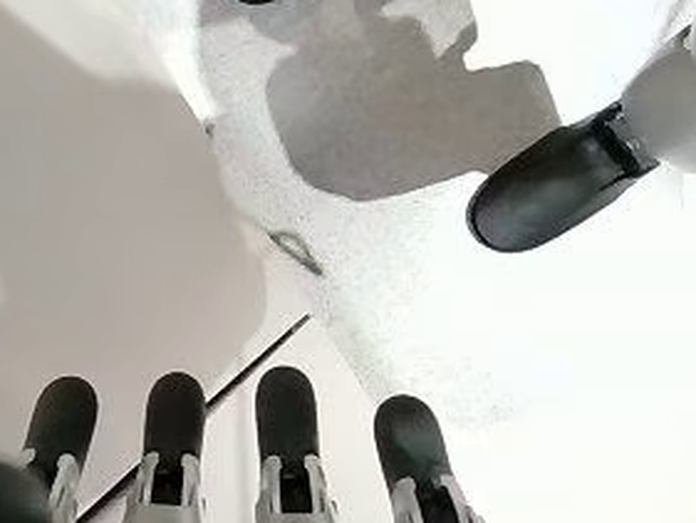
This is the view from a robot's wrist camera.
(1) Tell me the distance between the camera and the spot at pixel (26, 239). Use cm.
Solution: Roughly 20.7 cm.
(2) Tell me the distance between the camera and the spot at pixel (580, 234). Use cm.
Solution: Roughly 60.6 cm.
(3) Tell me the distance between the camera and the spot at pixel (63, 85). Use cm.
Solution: Roughly 30.8 cm.
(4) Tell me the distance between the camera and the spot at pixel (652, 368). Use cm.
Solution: Roughly 60.2 cm.
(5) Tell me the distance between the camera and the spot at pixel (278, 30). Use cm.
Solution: Roughly 60.7 cm.
